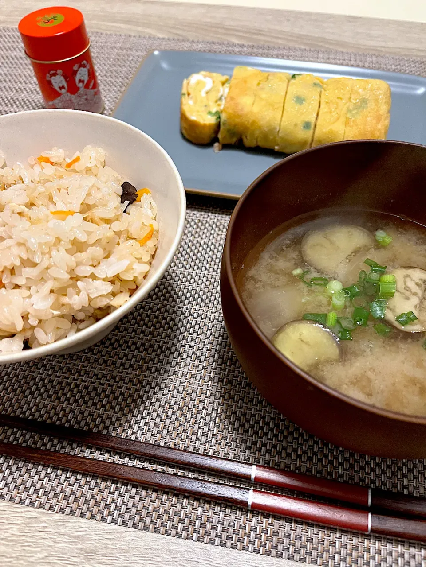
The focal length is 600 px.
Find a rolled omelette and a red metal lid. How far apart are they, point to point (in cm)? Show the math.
Rolled omelette: at (286, 110), depth ≈ 35.3 cm
Red metal lid: at (53, 33), depth ≈ 33.1 cm
Gap across the image ≈ 13.7 cm
Depth gap = 35.3 - 33.1 = 2.2 cm
Straight-line distance = sqrt(gap across the image^2 + depth gap^2) = sqrt(13.7^2 + 2.2^2) = 13.9 cm
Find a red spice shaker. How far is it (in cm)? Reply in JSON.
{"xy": [62, 58], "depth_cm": 34.0}
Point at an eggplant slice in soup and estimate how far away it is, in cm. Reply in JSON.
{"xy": [333, 246], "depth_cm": 28.1}
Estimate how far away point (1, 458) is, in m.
0.25
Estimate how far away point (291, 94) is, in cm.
35.8
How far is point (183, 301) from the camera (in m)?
0.29
